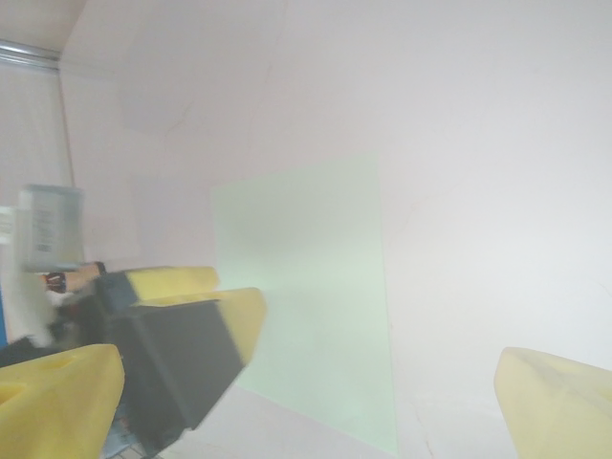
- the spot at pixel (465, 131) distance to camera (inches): 7.7
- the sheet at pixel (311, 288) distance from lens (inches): 11.2
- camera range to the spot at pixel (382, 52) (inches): 8.9
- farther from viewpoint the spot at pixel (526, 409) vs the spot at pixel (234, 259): spot at pixel (234, 259)
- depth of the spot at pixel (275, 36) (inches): 11.4
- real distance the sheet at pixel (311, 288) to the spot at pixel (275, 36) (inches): 7.7
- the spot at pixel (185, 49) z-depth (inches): 15.3
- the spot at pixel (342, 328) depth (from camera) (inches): 10.4
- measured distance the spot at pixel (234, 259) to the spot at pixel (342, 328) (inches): 5.3
